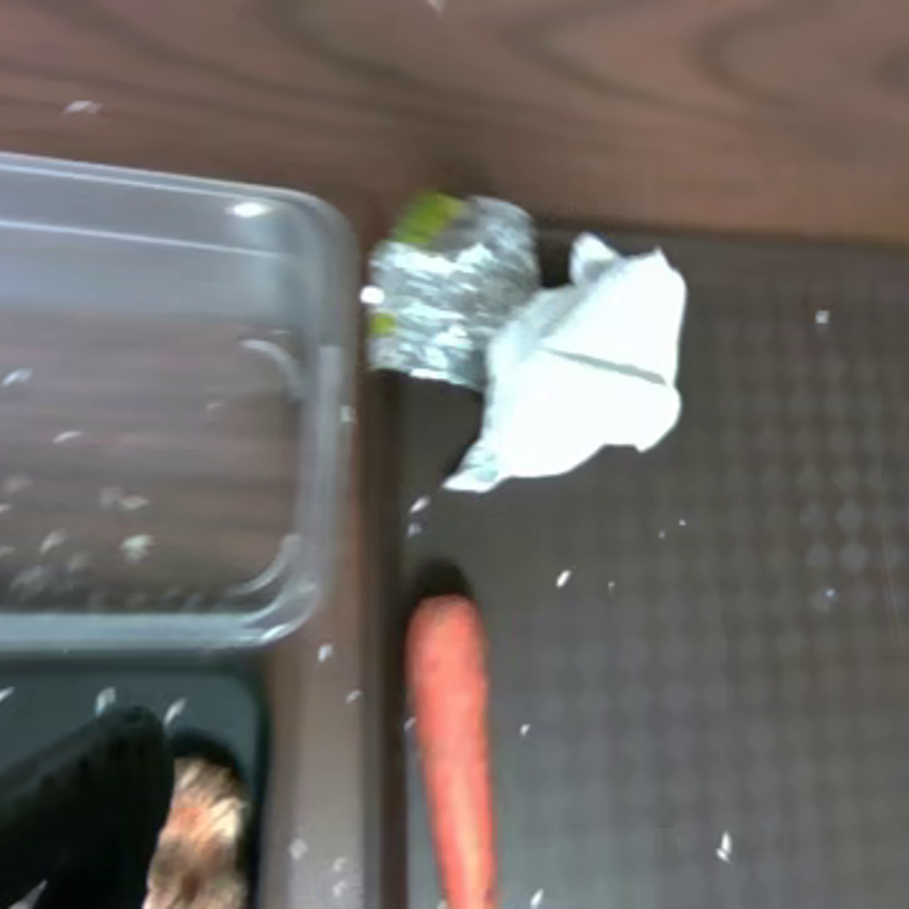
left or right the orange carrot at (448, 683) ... left
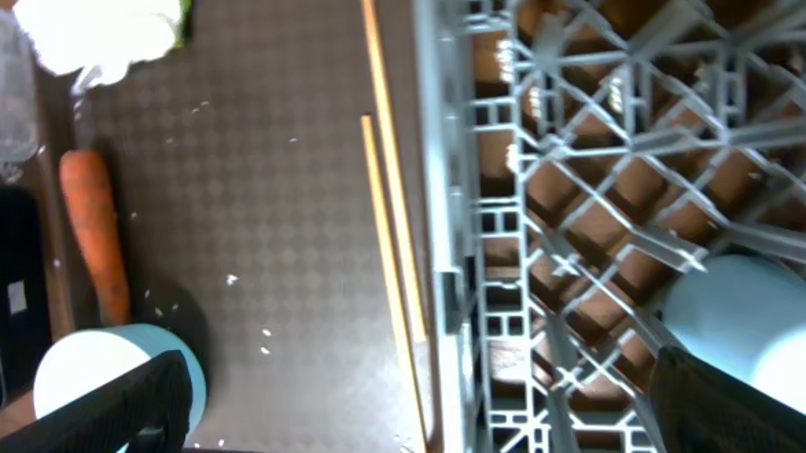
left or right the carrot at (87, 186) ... left
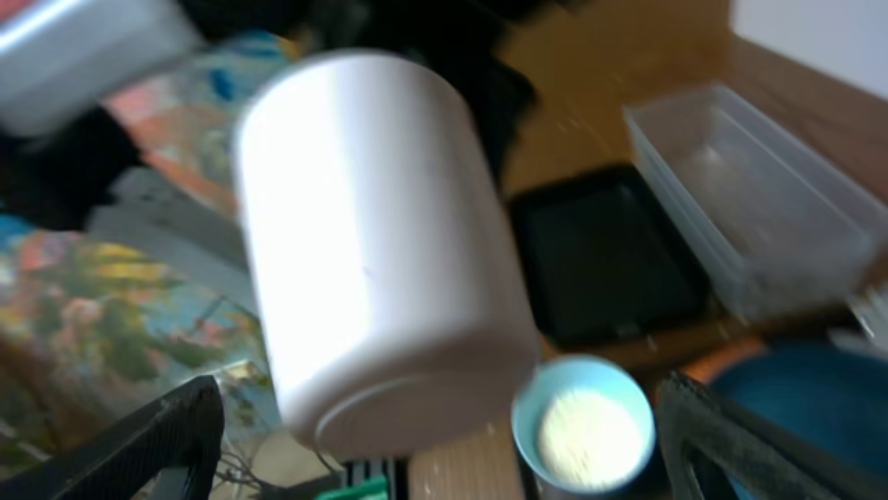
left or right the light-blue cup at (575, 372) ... right
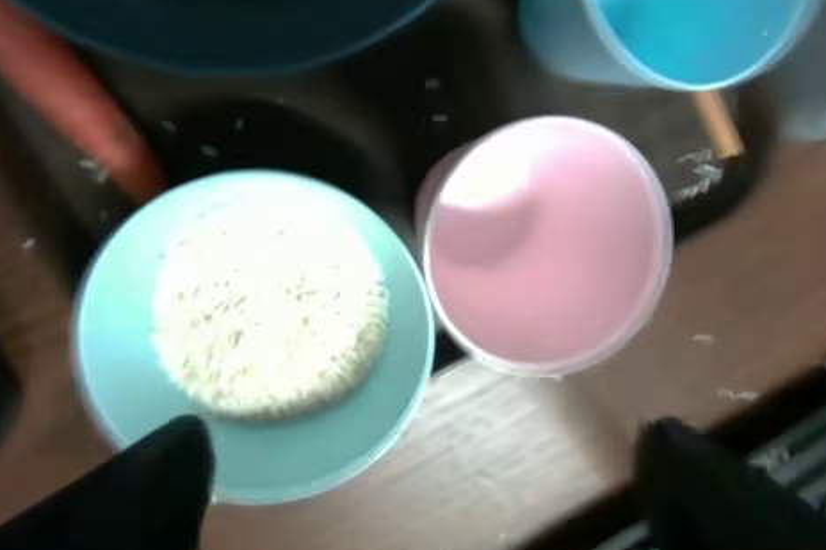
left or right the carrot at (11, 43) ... left
